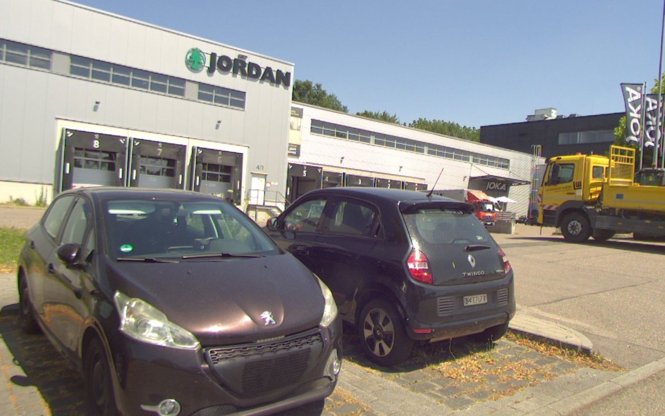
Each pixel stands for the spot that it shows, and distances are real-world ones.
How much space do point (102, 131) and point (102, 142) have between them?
2.00ft

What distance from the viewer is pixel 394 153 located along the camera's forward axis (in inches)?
2025

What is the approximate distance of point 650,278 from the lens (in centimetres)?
984

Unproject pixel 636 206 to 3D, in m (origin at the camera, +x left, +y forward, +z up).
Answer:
(-9.08, 15.35, 0.04)

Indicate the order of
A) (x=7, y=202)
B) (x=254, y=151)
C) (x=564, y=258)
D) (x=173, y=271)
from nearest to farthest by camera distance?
(x=173, y=271) < (x=564, y=258) < (x=7, y=202) < (x=254, y=151)

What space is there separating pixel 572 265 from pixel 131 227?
931 cm

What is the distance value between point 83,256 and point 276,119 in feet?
113

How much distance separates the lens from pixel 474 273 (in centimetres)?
482

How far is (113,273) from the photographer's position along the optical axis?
3.33 metres

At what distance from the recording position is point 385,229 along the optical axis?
16.0 ft

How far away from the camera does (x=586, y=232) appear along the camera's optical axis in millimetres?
16371

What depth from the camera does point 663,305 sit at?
7.53m

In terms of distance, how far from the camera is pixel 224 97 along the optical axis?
39425mm

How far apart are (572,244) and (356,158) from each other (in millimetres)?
34400

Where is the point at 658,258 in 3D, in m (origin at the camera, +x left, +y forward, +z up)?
(-8.10, 12.79, -1.21)

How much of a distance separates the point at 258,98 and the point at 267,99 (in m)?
0.75

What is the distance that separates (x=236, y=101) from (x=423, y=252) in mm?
39962

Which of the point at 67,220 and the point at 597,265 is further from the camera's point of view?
the point at 597,265

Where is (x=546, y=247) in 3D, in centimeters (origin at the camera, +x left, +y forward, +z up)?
(-576, 1389, -103)

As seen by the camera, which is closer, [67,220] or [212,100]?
[67,220]

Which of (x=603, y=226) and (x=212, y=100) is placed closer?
(x=603, y=226)

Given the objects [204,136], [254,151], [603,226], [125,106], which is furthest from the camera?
[254,151]

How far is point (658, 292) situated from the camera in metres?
8.53
